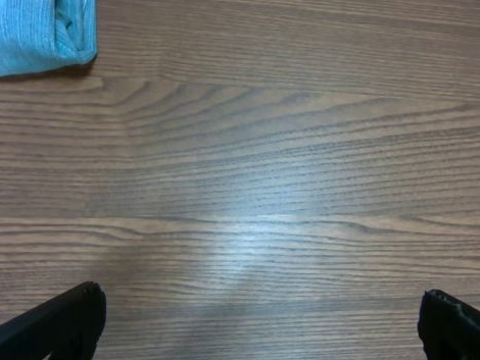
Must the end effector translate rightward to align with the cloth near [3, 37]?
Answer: No
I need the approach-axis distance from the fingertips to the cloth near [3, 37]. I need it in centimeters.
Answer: 18 centimeters
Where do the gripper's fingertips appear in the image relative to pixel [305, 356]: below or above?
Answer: Above
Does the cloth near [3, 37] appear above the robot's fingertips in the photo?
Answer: Yes
